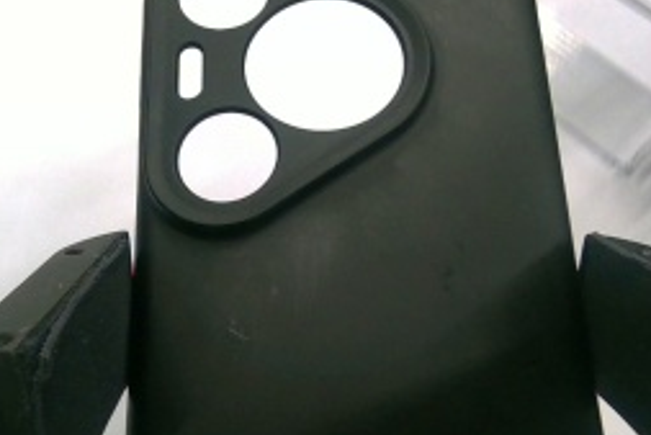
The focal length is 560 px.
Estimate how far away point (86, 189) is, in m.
0.218
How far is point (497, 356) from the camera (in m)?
0.090
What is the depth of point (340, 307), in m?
0.093
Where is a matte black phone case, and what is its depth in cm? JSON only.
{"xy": [366, 415], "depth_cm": 8.9}
